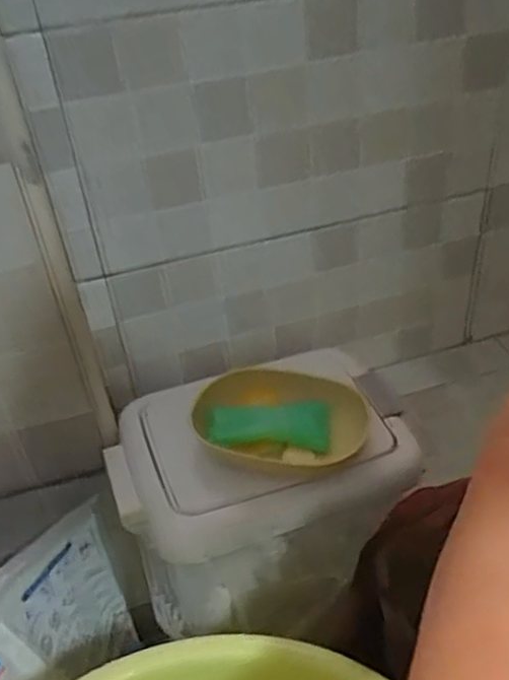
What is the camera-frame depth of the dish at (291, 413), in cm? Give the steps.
Edge pixels: (193, 406), (367, 439)
True span across the line of sight: about 15.4 cm
Span in the image = sqrt((367 - 193)^2 + (439 - 406)^2) = 177 px
Focal length: about 690 px
Distance from the camera = focal length * true span / span in the image = 690 * 15.4 / 177 = 60.0 cm
